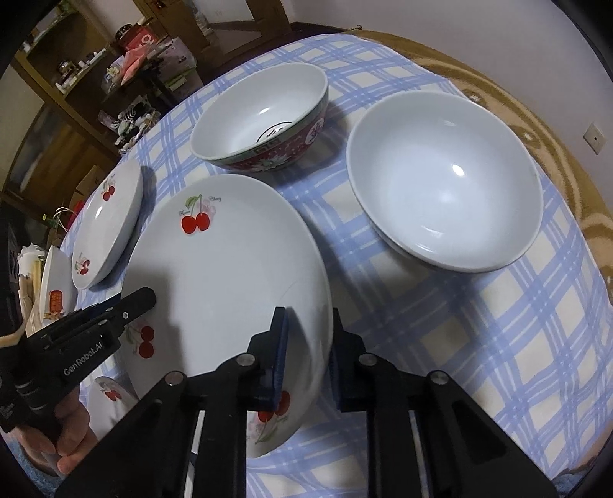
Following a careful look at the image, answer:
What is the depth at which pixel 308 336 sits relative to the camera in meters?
0.109

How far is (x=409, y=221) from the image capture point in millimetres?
139

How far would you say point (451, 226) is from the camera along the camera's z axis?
0.132m

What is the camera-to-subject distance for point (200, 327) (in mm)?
151

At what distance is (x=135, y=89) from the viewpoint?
0.861 metres

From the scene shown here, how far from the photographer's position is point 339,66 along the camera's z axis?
0.683 feet

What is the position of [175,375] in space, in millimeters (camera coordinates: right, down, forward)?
(-45, 42, 64)

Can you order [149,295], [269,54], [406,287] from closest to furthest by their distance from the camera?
1. [406,287]
2. [149,295]
3. [269,54]

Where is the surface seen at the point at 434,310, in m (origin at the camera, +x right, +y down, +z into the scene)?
(0.075, 0.033, 0.121)

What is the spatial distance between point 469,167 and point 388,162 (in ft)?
0.186

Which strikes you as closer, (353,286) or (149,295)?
(353,286)

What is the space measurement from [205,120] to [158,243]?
112mm

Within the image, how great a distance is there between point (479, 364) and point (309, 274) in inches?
4.56

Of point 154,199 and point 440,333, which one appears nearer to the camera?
point 440,333

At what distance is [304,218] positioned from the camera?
0.519 ft

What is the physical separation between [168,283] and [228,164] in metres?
0.107

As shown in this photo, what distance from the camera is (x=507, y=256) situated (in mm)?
77

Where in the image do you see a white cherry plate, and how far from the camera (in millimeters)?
(233,276), 152 millimeters
